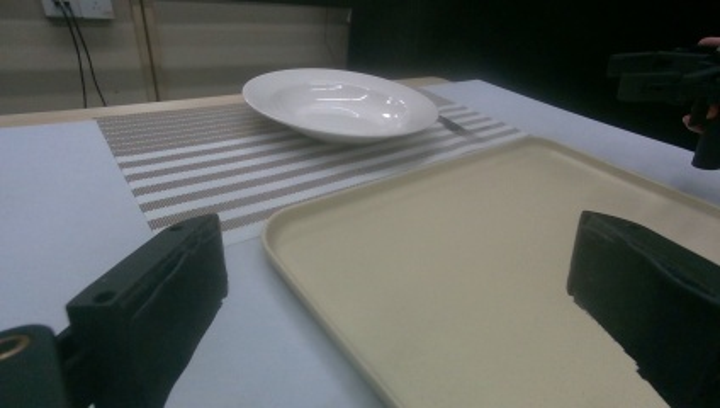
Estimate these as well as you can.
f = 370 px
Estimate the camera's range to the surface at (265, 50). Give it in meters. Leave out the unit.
1.561
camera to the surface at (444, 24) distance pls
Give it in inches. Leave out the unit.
44.7
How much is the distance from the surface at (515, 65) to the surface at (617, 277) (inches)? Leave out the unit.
39.7
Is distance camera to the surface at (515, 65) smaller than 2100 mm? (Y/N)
Y
